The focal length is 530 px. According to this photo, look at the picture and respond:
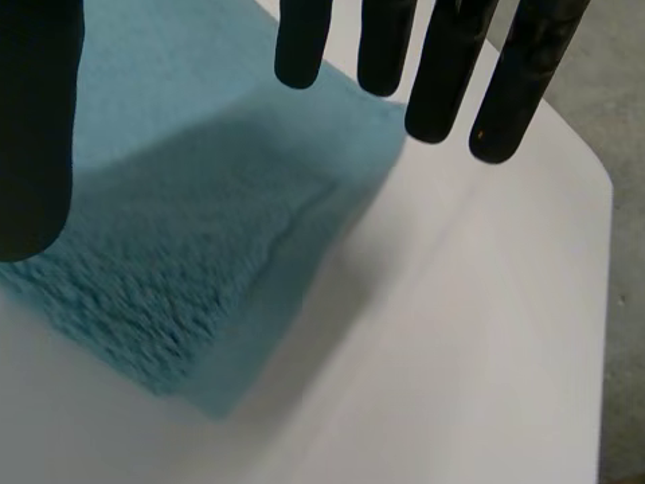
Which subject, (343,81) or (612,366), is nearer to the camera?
(343,81)

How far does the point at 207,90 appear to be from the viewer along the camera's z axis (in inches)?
8.97

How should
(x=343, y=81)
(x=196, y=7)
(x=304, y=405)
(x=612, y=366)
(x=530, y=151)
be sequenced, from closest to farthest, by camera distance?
(x=304, y=405) → (x=196, y=7) → (x=343, y=81) → (x=530, y=151) → (x=612, y=366)

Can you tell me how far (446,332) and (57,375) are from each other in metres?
0.167

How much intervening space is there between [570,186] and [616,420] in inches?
17.06

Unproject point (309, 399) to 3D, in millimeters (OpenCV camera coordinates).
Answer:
(-4, 52, 177)

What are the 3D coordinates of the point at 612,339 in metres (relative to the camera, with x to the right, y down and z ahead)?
(0.366, 0.123, 0.688)

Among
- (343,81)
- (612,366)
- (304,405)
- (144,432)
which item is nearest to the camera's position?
(144,432)

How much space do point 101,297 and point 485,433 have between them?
16.5 cm

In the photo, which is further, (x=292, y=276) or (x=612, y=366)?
(x=612, y=366)

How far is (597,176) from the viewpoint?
54.5 cm

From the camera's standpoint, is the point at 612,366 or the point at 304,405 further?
the point at 612,366

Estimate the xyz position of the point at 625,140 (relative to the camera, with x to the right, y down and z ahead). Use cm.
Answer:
(32.4, -10.9, 57.6)

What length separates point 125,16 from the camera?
21.8cm

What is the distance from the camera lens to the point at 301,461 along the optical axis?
6.45 inches

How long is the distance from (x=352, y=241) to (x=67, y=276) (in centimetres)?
12.3

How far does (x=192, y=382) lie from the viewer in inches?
6.11

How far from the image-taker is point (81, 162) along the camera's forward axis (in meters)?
0.169

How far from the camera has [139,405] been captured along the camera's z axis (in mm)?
142

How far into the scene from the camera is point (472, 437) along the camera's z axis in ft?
0.720

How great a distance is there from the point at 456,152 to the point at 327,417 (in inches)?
8.99

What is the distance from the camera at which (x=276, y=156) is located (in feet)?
0.767

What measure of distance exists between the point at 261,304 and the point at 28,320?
0.075 m
